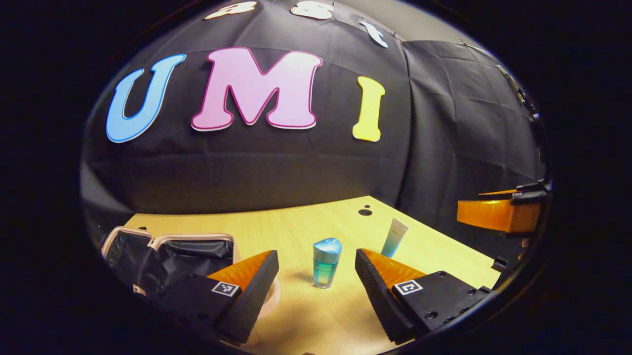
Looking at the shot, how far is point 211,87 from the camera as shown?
27.3 cm

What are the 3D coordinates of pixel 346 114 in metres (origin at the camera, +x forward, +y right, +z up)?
(0.525, 0.098, 0.272)

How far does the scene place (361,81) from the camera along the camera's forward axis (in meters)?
0.51

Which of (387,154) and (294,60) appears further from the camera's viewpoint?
(387,154)

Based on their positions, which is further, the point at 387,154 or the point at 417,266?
the point at 387,154

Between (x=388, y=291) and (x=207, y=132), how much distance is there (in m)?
0.49

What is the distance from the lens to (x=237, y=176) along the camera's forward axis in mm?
438

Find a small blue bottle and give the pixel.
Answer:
(326, 264)

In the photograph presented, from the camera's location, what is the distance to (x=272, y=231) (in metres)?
0.44

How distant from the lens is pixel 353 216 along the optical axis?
0.56 m

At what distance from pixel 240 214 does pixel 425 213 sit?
2.978ft

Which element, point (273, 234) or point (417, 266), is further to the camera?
point (273, 234)

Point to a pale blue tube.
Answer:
(395, 238)

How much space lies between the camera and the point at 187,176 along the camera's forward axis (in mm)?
355

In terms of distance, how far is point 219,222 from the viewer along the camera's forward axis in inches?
17.10

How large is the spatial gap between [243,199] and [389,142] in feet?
2.18

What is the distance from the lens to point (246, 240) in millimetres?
379

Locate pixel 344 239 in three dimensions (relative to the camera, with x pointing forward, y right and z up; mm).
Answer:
(429, 72, -193)

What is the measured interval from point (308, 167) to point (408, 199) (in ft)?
2.11

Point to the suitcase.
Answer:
[168,246]
